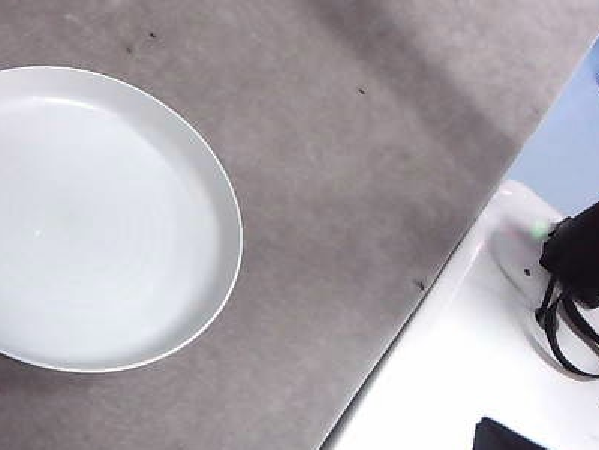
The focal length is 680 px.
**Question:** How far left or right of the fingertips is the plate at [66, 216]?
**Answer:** Left 8.9 cm

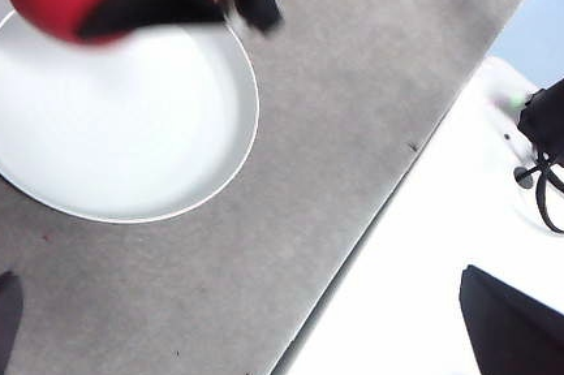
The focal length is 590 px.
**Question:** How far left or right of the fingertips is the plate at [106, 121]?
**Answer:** Left 8.6 cm

